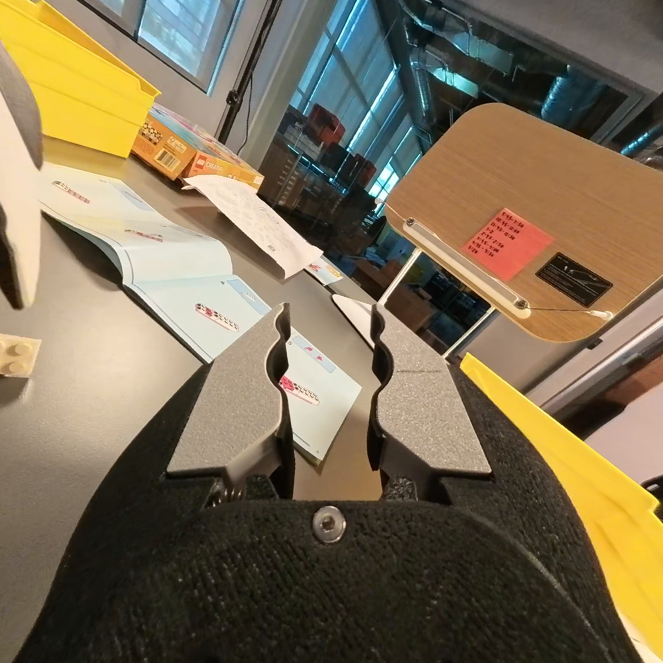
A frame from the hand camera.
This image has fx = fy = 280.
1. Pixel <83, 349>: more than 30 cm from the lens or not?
No
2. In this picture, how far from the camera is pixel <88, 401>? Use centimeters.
13.9
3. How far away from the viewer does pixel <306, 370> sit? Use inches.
10.5
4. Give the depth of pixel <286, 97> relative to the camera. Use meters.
3.105
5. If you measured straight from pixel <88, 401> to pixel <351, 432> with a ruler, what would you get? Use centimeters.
17.7
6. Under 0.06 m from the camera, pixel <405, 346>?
No
